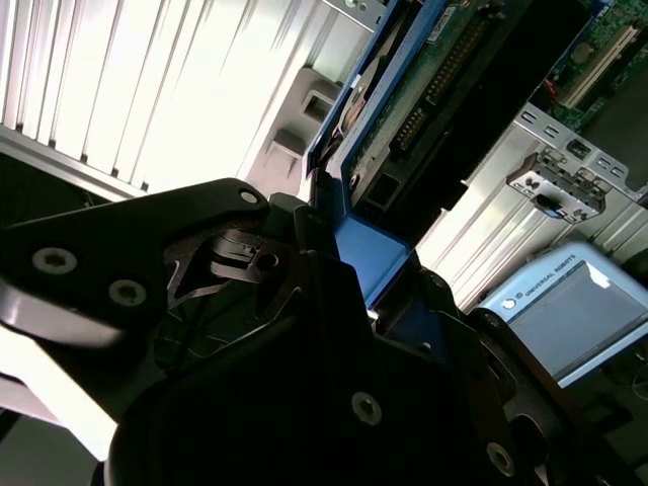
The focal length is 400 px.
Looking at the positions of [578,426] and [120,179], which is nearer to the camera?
[578,426]

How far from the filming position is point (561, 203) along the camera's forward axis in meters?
0.375

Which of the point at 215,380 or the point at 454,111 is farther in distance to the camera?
the point at 454,111

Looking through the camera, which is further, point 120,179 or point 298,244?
point 120,179

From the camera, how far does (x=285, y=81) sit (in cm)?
45.0

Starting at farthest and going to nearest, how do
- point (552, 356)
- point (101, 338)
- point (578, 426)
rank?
point (552, 356) → point (578, 426) → point (101, 338)

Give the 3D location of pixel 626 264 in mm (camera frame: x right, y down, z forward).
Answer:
(426, 33, 556)

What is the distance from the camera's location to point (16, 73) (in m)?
0.453

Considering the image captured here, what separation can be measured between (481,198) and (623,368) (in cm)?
177.6

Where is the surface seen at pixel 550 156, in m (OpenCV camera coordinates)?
(0.204, -0.076, 0.357)

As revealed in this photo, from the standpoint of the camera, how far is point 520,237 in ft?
1.786

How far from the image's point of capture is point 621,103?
0.410 metres

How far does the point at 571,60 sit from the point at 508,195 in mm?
167

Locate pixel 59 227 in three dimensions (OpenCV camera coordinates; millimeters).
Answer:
(-48, -3, 72)

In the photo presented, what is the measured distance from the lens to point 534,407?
0.102 metres

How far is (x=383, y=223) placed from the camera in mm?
133

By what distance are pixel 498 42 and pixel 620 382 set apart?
2.255 m

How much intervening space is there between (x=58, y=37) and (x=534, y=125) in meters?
0.486

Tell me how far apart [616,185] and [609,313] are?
342mm

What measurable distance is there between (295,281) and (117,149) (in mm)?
485

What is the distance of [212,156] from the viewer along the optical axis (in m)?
0.496

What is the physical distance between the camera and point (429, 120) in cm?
12.2

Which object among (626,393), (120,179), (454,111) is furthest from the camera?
(626,393)
